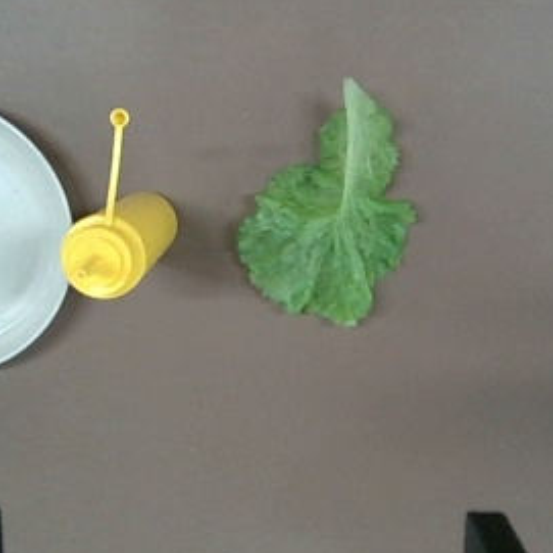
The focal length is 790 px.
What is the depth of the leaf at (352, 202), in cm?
55.7
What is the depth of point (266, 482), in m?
0.606
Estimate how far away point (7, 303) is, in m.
0.573
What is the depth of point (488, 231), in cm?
57.8
